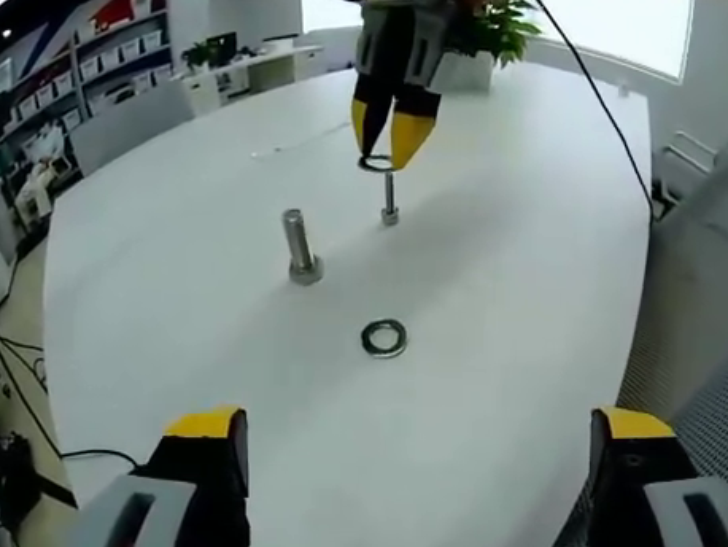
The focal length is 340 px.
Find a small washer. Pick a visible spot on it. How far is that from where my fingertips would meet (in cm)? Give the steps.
Where the fingertips would meet: at (417, 426), depth ≈ 11.6 cm
Small washer: at (379, 325), depth ≈ 26.1 cm
Forward = object depth - fingertip depth = 26.1 - 11.6 = 14.5 cm
Right of the fingertips ≈ -2.7 cm
Down from the fingertips ≈ -1.4 cm
Straight-line distance = √(forward² + right² + down²) = √(14.5² + (-2.7)² + (-1.4)²) = 14.8 cm
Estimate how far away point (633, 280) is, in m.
0.303
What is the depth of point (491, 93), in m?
0.918
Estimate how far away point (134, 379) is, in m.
0.203
